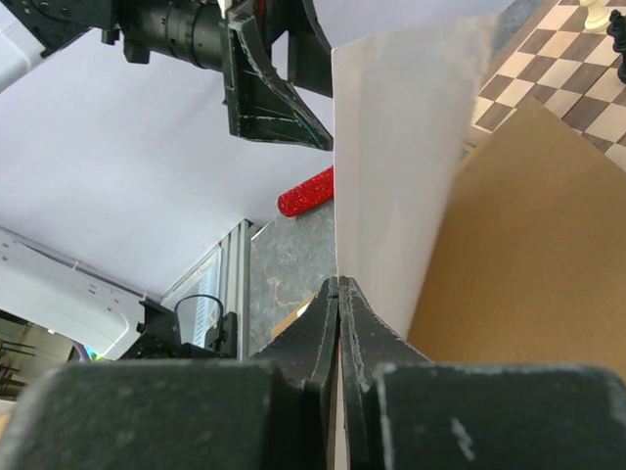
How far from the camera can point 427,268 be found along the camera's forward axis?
0.395m

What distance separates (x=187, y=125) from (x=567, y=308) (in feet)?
1.940

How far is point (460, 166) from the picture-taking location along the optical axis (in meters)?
0.416

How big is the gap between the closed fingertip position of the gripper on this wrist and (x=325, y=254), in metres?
0.418

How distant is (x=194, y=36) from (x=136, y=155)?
0.404 m

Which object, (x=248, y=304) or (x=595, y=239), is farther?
(x=248, y=304)

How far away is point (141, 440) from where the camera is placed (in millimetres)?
31

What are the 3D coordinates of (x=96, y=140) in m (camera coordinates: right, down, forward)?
(-0.337, -0.147, 0.683)

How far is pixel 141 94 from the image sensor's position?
0.641 m

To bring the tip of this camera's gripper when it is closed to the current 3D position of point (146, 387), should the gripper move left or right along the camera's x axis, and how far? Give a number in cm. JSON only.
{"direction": "left", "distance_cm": 2.3}

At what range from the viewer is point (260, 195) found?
783 mm

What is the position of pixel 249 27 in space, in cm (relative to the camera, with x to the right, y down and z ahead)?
(-4.4, -14.7, 30.3)

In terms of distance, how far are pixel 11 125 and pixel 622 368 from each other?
79.3 cm

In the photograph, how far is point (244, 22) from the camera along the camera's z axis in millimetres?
300

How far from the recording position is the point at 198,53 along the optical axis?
0.360 meters

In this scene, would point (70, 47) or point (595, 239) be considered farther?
point (70, 47)

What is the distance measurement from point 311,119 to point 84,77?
1.440 feet

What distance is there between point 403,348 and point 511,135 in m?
0.363

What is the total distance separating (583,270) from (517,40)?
29.5 cm

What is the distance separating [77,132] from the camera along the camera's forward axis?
67.2cm

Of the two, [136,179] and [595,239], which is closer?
[595,239]

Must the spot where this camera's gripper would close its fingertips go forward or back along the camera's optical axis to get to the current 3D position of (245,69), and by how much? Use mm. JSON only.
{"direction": "forward", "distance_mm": 177}

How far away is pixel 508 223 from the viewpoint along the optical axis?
346 mm

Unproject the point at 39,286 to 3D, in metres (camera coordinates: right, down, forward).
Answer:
(-0.273, 0.052, 0.441)

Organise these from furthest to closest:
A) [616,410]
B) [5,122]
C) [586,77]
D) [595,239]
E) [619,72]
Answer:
[5,122] > [586,77] > [619,72] > [595,239] > [616,410]

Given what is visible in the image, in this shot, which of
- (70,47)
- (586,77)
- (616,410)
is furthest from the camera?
(70,47)

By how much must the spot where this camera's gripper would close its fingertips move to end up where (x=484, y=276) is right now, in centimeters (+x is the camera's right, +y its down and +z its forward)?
(13.4, 1.7, 19.4)
